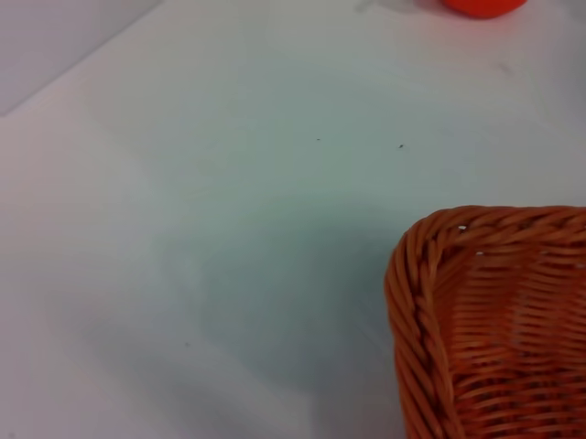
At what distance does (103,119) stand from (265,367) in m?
0.169

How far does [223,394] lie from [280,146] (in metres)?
0.134

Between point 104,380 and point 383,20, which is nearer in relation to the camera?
point 104,380

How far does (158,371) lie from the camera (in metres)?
0.252

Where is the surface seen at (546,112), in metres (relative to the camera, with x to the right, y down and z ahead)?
(0.145, -0.061, 0.315)

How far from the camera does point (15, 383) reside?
24.9cm

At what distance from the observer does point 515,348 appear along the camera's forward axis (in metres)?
0.240

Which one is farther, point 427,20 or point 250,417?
point 427,20

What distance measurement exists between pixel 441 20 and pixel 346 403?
242 millimetres

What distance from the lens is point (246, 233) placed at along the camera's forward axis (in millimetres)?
281

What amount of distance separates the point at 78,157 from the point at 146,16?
0.365ft

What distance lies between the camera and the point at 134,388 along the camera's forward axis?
0.249m

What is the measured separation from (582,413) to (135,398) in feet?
0.615

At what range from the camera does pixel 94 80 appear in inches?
12.98

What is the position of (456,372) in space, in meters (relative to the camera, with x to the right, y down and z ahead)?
(0.072, 0.064, 0.240)

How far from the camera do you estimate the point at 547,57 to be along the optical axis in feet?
1.105

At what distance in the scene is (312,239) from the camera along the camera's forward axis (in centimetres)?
27.8

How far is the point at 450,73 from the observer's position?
0.329 metres

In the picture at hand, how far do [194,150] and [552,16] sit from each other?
0.791 feet

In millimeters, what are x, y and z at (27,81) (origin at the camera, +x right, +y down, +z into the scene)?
(-143, -77, 310)
